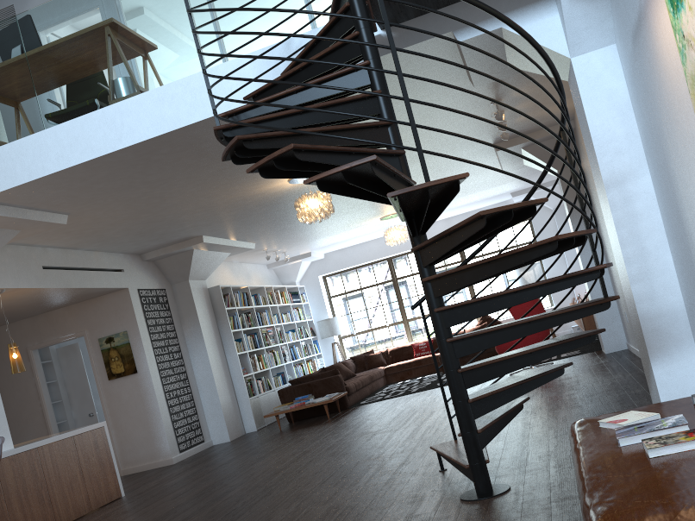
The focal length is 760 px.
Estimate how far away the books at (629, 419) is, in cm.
312.7
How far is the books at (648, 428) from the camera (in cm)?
280.5
